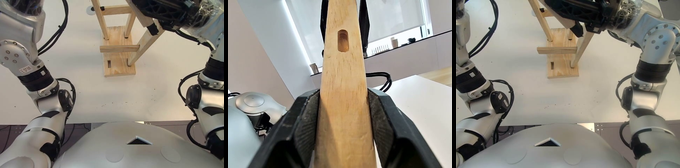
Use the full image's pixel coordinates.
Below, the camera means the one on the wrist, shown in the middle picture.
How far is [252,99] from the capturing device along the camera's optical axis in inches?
11.74

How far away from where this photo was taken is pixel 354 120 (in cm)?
7.7

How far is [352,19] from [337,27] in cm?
1.9

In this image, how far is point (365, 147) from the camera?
70 mm

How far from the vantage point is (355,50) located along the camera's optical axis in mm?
103

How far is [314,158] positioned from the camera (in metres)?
0.068

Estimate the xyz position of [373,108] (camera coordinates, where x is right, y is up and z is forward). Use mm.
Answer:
(22, -14, 75)

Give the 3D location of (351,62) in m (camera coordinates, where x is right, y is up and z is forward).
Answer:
(0.008, 0.023, 0.098)

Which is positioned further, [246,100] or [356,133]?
[246,100]

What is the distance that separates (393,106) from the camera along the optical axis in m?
0.063

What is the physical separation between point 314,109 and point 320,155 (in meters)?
0.030

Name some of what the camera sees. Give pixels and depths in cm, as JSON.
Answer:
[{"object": "wooden leg", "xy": [345, 105], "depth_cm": 8.2}]

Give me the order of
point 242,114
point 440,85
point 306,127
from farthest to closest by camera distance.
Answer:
point 440,85 > point 242,114 > point 306,127

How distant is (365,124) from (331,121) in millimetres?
25

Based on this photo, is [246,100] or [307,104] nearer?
[307,104]

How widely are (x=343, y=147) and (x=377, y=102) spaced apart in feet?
0.123

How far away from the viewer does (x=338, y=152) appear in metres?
0.069

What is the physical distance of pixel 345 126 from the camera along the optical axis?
75 millimetres
